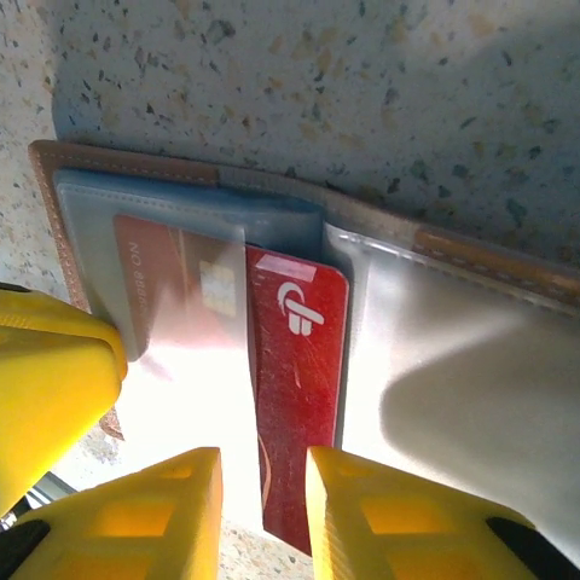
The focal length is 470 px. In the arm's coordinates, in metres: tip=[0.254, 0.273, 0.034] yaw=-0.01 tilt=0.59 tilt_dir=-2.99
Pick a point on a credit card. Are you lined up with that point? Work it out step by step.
Credit card: at (297, 351)
Where the gripper would land: (293, 432)
Offset right in the picture ≈ 0.001 m
Offset up in the picture ≈ 0.022 m
Picture right, in the arm's axes = (cos(yaw), sin(yaw)) = (cos(-0.01), sin(-0.01)) = (1.000, -0.010)
Picture up, in the arm's axes = (-sin(yaw), cos(yaw)) = (0.010, 1.000)
Move = offset right × picture right + offset up × picture up = 0.001 × (1.000, -0.010) + 0.022 × (0.010, 1.000) = (0.001, 0.022) m
Goal = tip + move = (0.254, 0.273) + (0.001, 0.022) = (0.255, 0.295) m
Length of the move = √(0.001² + 0.022²) = 0.022 m
Lined up (within 0.02 m)? 0.022 ≥ 0.02, so no
